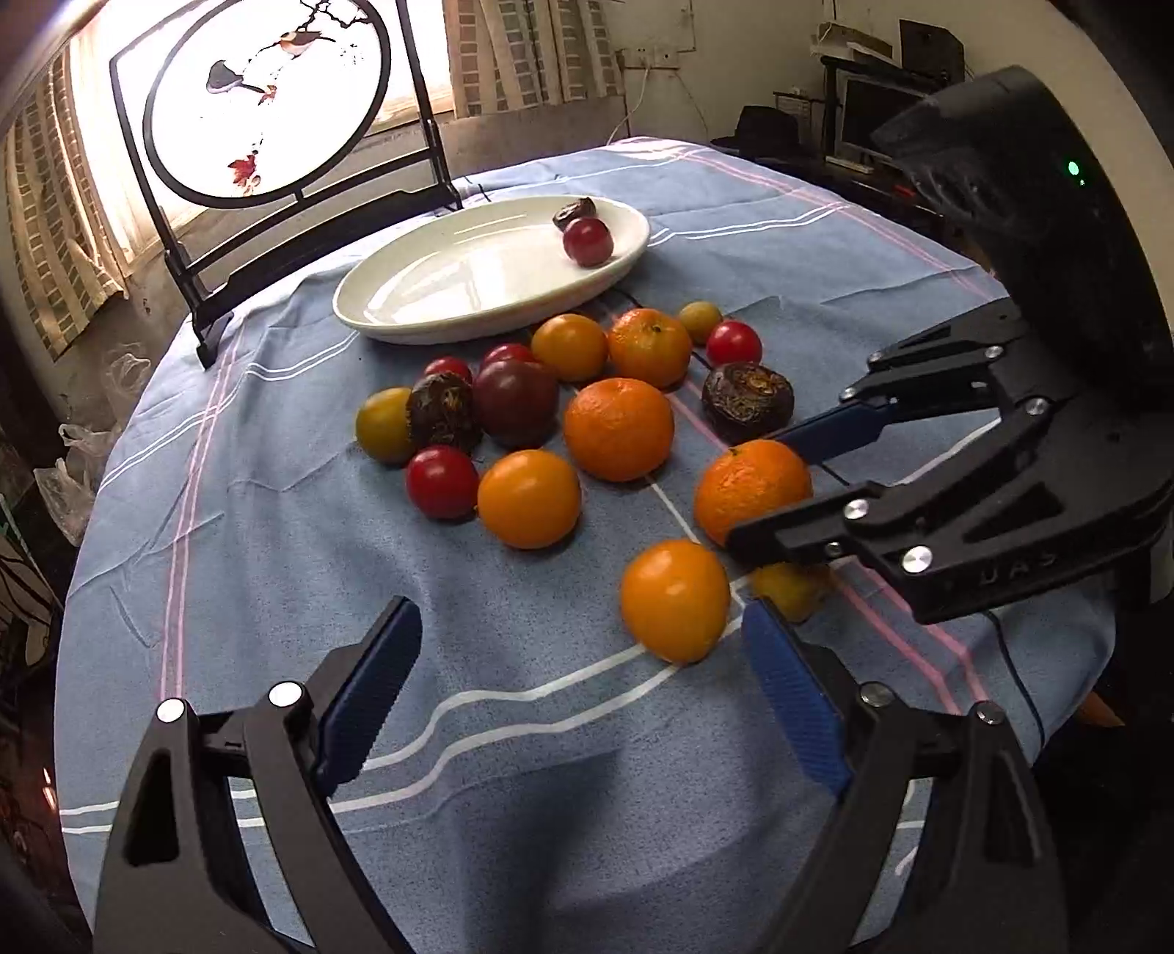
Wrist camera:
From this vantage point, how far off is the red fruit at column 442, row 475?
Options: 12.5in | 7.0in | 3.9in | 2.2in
7.0in
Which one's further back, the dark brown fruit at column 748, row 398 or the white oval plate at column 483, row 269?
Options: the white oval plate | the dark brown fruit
the white oval plate
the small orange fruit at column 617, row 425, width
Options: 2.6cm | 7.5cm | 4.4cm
4.4cm
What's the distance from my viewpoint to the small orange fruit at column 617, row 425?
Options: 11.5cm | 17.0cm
17.0cm
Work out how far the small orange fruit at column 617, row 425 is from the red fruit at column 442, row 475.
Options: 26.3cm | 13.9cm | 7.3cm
7.3cm
